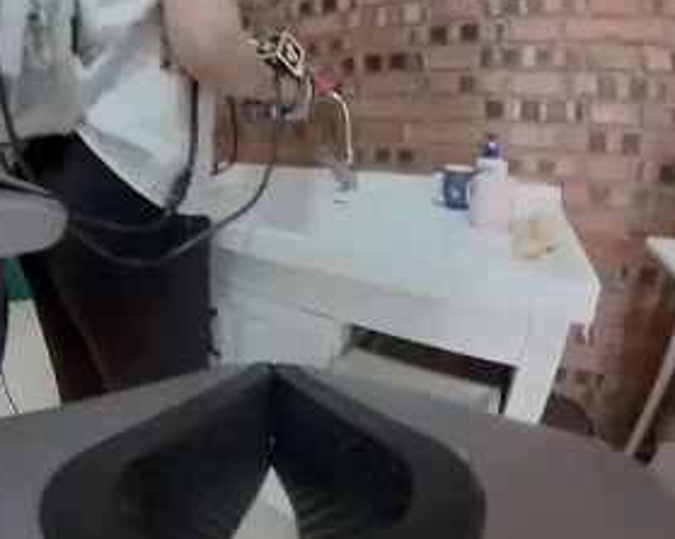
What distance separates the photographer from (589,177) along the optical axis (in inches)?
29.66

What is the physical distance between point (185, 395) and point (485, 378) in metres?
0.584

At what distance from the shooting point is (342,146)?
38.42 inches

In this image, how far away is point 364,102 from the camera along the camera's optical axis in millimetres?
899

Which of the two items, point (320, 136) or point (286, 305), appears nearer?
point (286, 305)

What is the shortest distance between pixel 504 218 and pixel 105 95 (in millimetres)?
683

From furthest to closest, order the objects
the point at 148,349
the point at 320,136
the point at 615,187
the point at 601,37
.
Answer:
1. the point at 320,136
2. the point at 615,187
3. the point at 601,37
4. the point at 148,349

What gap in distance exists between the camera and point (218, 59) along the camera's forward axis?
383 millimetres

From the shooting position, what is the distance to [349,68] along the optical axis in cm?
87.5

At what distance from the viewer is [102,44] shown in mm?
324

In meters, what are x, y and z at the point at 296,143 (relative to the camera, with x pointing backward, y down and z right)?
(-1.032, -0.370, -0.118)

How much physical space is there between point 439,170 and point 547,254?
0.438 m

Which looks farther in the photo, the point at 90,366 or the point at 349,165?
the point at 349,165

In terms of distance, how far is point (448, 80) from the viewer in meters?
0.794

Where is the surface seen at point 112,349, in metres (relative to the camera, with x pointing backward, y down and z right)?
(-0.496, 0.134, -0.331)

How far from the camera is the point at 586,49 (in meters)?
0.643

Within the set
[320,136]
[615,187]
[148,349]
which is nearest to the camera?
[148,349]

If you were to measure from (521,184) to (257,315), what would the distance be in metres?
0.660

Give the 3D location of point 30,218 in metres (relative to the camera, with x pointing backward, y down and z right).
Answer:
(-0.129, -0.016, -0.137)

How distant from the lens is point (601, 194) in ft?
2.481

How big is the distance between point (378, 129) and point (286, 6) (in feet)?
1.514

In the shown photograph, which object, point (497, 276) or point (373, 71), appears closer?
point (497, 276)

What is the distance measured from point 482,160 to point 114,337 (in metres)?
0.784
